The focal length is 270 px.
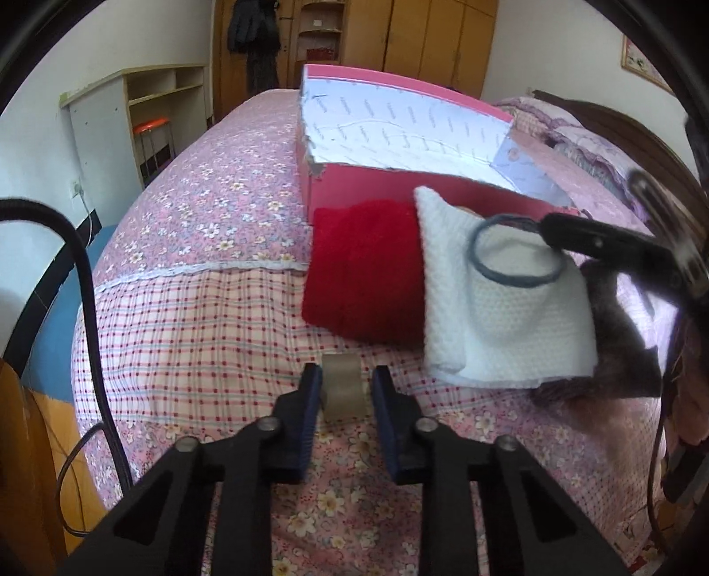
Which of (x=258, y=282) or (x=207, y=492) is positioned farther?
(x=258, y=282)

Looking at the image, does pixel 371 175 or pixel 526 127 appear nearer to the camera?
pixel 371 175

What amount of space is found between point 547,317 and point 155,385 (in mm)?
207

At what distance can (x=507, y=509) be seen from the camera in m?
0.043

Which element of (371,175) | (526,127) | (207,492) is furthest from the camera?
(526,127)

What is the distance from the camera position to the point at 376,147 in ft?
0.943

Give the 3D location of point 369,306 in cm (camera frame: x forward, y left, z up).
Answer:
(12.9, -1.3, -0.2)

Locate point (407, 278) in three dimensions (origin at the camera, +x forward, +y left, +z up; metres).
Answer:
(0.124, -0.030, 0.011)

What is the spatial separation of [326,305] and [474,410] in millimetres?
96

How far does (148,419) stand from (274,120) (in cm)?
51.1

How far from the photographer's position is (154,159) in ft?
4.794

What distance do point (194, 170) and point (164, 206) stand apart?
0.207 ft

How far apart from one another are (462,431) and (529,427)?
4.8cm

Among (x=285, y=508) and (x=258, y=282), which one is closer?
(x=285, y=508)

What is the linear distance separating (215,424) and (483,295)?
0.141 m

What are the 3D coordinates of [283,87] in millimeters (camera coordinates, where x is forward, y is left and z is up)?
(2349, 685, 2453)

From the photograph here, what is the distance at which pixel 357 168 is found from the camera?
0.493 feet

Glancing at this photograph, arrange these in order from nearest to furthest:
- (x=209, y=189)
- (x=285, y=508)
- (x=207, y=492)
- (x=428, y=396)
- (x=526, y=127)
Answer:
(x=207, y=492) < (x=285, y=508) < (x=428, y=396) < (x=209, y=189) < (x=526, y=127)

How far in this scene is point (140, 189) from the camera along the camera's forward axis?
37.72 inches

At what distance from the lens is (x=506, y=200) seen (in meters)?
0.172

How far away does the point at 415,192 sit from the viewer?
0.144m

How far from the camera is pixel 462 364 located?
0.102 m

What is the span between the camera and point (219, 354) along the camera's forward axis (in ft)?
0.419
